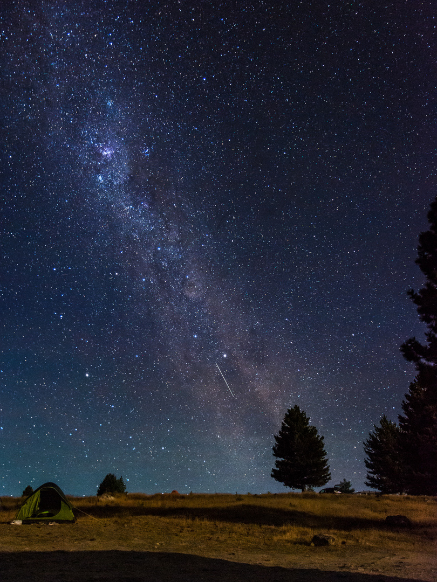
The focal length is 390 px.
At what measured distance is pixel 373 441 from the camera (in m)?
41.7

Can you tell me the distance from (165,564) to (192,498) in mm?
23717

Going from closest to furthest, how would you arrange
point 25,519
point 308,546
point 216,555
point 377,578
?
point 377,578, point 216,555, point 308,546, point 25,519

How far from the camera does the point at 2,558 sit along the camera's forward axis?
8445mm

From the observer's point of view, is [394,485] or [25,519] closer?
[25,519]

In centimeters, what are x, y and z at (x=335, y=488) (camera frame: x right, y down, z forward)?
(1529, 2589, 5059)

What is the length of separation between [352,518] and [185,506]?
9.66 metres

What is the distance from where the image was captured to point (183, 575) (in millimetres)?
7402

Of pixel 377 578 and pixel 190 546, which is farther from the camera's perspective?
pixel 190 546

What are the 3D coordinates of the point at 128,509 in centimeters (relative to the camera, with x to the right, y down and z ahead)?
(-513, 1241, 2192)

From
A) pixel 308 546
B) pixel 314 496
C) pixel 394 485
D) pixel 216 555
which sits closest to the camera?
pixel 216 555

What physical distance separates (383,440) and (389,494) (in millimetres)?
5088

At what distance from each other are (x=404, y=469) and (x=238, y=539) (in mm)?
25407

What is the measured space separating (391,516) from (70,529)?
14.2 m

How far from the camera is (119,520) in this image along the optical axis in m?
16.3

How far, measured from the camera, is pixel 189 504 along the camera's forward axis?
81.0 ft

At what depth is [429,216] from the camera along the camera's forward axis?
16.4 metres

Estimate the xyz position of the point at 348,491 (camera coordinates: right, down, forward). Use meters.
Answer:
(20.38, 31.56, 60.69)

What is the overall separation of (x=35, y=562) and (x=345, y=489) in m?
72.1

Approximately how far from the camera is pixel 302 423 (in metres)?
39.2

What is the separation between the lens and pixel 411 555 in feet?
34.9

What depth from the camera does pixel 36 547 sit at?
1012cm

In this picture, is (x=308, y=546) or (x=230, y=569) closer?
(x=230, y=569)
